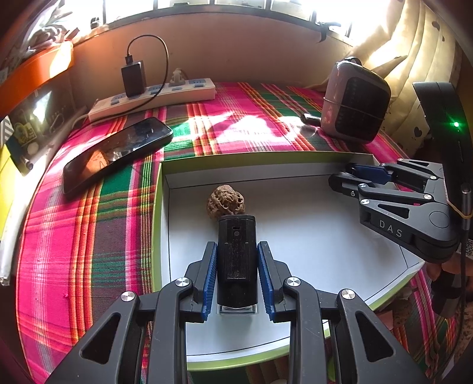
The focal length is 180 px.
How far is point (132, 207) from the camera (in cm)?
15.1
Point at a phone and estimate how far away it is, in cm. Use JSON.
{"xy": [147, 136], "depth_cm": 20.1}
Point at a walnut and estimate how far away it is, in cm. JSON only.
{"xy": [224, 200], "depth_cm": 13.1}
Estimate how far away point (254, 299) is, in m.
0.098
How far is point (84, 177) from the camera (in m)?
0.155
